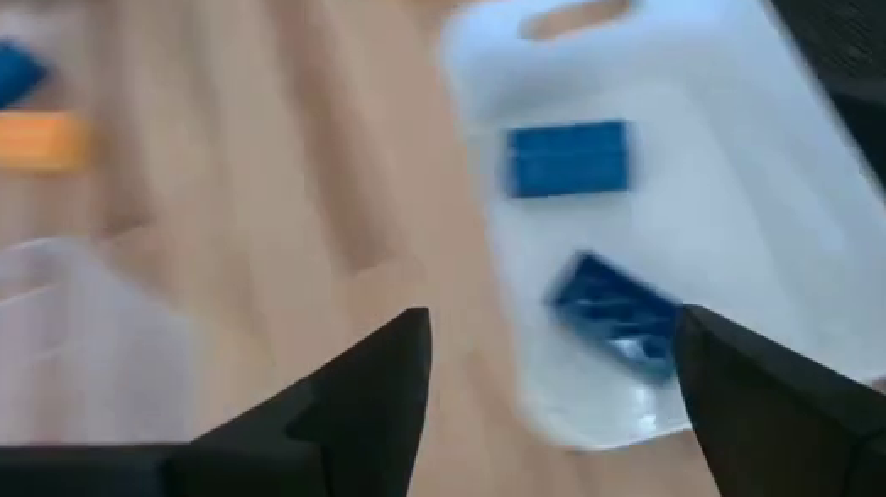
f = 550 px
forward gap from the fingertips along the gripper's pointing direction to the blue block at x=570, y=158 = 16.5 centimeters.
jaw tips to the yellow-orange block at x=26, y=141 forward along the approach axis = 24.0 centimeters.
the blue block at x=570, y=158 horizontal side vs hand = Right.
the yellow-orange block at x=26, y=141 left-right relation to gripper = Left.
